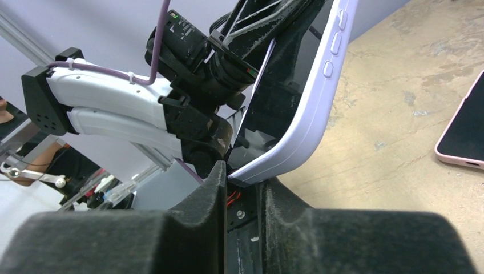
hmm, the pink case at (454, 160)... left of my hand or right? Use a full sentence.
In the photo, the pink case is found to the right of the gripper.
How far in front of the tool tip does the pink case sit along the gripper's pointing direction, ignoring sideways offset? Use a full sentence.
The along-axis distance from the fingertips to the pink case works out to 63 millimetres.
